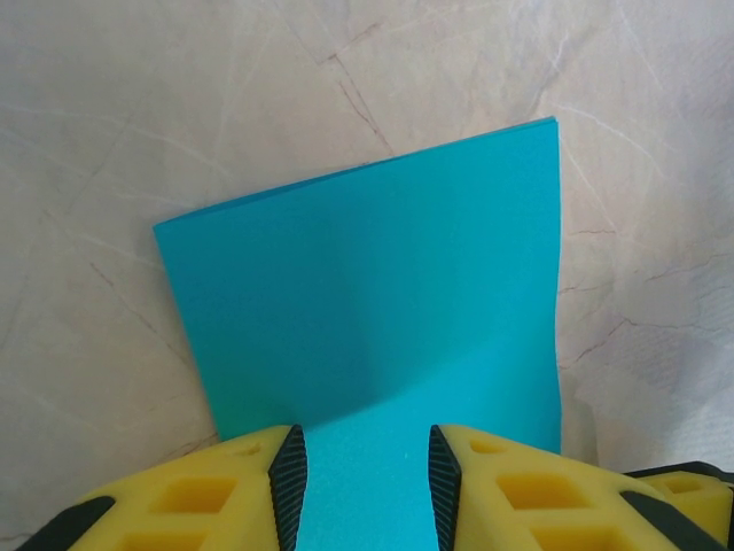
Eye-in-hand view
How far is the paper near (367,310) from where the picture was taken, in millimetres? 94 millimetres.
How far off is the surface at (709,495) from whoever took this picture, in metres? 0.148 metres.
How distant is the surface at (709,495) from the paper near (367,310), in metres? 0.142 metres.
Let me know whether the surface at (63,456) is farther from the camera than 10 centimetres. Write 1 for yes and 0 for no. 0
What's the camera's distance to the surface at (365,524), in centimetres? 11.0 centimetres.
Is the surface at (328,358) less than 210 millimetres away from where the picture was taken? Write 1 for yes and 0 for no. 1
